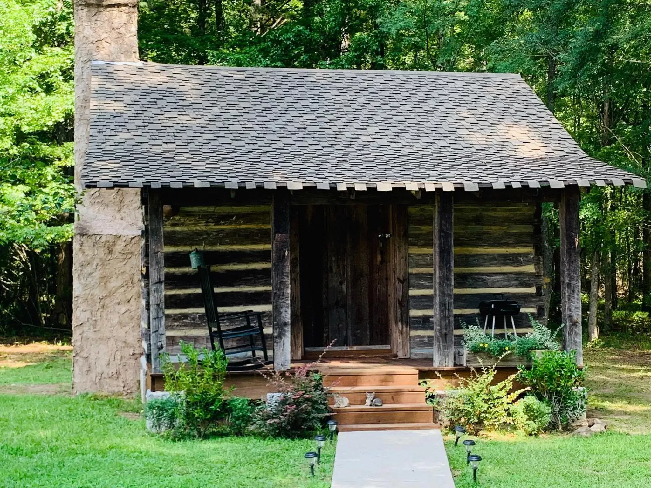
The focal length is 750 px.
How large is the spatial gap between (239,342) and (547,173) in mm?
4955

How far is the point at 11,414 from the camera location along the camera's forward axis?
10.5 m

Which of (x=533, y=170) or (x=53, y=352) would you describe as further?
(x=53, y=352)

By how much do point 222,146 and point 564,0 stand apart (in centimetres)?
928

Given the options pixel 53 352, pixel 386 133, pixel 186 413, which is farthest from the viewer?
pixel 53 352

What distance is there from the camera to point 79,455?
26.8ft

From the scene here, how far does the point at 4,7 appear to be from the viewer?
565 inches

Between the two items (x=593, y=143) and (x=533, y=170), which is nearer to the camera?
(x=533, y=170)

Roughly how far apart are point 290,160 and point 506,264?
3840 mm

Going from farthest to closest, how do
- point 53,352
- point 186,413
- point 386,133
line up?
point 53,352 → point 386,133 → point 186,413

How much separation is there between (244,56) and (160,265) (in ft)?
36.1

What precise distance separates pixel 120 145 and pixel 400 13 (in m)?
11.2

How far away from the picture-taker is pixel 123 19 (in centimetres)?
1391

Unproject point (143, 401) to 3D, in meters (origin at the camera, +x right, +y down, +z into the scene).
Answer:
(-2.82, 2.43, 11.63)

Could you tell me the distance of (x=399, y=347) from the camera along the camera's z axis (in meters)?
11.3

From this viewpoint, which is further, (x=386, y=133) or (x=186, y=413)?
(x=386, y=133)

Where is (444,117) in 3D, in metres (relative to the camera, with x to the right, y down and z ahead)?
(1.88, -2.01, 11.92)

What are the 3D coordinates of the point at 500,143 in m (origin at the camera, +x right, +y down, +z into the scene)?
(2.57, -1.48, 11.08)

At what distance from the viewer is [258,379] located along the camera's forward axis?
381 inches

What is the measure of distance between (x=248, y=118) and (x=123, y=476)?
5.85 meters

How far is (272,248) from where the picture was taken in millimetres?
9578

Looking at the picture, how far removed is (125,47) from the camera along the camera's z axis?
1380cm

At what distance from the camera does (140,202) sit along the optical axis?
43.2 ft
